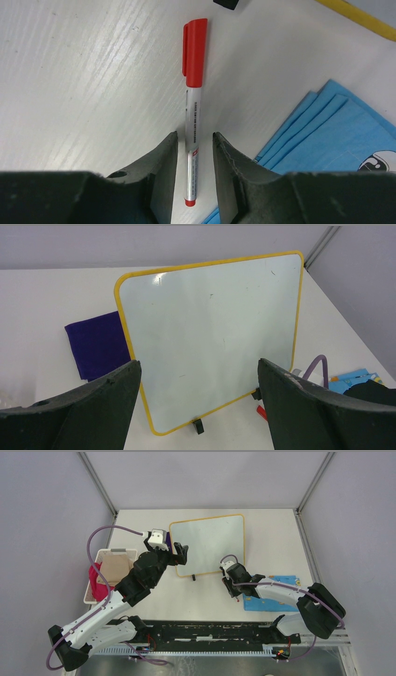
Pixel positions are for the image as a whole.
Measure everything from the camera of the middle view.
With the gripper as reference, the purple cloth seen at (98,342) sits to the left.
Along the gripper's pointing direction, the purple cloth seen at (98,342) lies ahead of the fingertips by 199mm.
